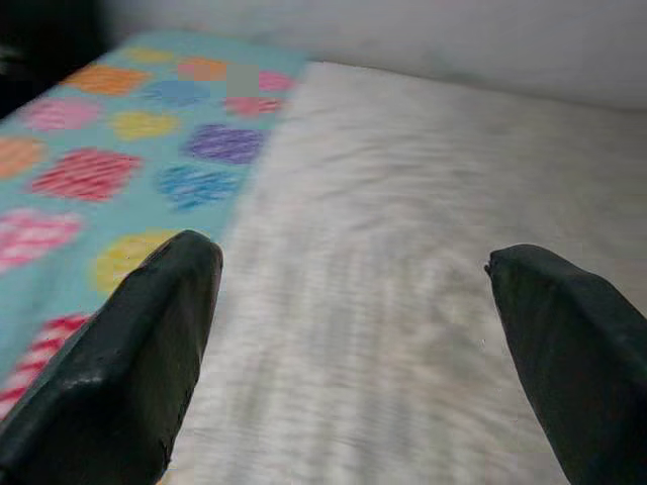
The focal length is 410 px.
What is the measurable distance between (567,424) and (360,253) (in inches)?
21.19

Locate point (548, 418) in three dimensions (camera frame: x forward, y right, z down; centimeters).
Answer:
(8.0, 4.3, 3.5)

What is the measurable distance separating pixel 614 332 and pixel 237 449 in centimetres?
38.9

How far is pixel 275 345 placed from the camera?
0.475 meters

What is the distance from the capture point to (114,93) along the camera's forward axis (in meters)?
0.891

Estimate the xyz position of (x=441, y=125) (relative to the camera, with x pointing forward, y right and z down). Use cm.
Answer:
(98.7, 28.0, -26.8)

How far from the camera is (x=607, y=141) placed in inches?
40.70

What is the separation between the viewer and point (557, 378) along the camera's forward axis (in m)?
0.076

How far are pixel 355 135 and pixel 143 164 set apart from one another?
16.91 inches

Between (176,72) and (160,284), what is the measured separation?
3.529 ft

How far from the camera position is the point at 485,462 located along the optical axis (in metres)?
0.400

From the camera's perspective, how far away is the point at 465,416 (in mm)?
434

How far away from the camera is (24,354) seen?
429 mm

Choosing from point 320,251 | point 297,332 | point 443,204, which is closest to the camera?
point 297,332

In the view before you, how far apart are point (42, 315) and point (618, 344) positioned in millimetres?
546

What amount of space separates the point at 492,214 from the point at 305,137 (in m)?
0.396

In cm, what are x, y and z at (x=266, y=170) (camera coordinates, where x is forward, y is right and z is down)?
(75.5, -10.4, -12.4)

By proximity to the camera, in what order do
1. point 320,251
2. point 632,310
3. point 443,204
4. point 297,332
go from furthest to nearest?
1. point 443,204
2. point 320,251
3. point 297,332
4. point 632,310

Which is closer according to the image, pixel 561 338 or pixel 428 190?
pixel 561 338

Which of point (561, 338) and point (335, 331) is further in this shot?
point (335, 331)

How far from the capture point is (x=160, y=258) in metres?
0.081

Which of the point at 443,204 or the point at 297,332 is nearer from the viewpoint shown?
the point at 297,332

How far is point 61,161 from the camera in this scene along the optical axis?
0.692m
